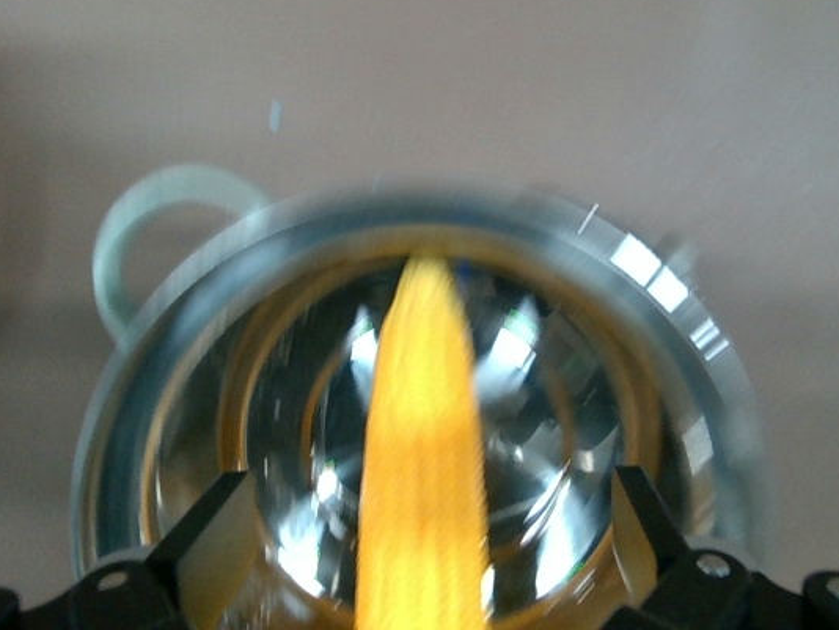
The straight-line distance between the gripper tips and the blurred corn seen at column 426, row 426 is 0.02 m.
